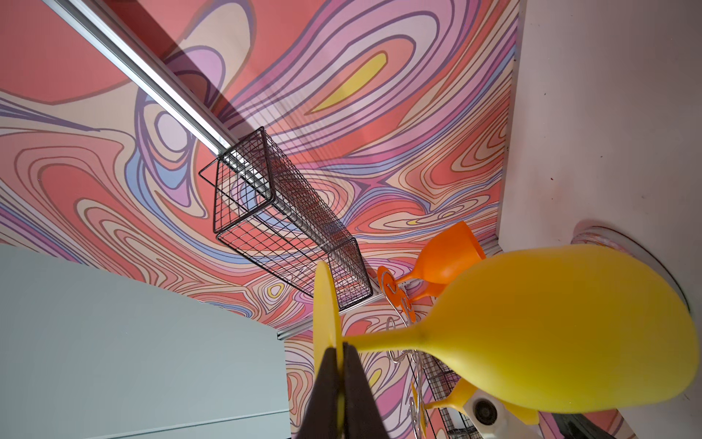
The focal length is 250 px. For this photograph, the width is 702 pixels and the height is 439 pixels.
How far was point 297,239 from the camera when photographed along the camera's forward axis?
673 mm

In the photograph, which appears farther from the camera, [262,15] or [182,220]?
[182,220]

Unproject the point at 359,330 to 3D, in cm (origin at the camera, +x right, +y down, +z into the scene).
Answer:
(9.2, 41.1, 97.6)

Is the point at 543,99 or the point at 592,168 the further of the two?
the point at 543,99

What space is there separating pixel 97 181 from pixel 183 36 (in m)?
0.29

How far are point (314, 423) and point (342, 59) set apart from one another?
1.323ft

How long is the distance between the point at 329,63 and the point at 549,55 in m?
0.29

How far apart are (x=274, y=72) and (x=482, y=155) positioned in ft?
1.58

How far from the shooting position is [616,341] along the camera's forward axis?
4.13 inches

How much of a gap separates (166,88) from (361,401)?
0.37 meters

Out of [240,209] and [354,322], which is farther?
[354,322]

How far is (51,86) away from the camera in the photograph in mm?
310

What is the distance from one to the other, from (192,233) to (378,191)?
0.44 meters

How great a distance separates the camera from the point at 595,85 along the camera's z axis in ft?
0.91

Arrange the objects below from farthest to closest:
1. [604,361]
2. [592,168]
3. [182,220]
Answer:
[182,220]
[592,168]
[604,361]

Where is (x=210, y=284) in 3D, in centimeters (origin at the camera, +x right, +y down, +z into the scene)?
(-38.5, 18.4, 74.9)

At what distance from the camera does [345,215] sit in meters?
0.64

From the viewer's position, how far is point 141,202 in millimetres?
476

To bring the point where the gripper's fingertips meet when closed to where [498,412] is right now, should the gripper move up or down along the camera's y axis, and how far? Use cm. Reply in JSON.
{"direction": "down", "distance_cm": 13.3}

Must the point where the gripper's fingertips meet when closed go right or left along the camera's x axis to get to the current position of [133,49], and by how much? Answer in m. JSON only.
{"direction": "left", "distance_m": 0.220}

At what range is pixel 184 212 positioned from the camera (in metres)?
0.52

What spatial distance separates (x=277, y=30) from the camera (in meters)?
0.32

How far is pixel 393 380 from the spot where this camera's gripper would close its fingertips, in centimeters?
90.3

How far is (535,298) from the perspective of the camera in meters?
0.11

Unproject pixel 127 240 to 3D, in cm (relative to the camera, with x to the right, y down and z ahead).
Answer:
(-46.4, 4.3, 54.5)

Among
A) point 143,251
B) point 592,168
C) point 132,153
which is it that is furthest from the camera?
point 143,251

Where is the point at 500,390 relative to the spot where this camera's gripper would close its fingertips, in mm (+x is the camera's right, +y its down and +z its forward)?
(79, 26, 23)
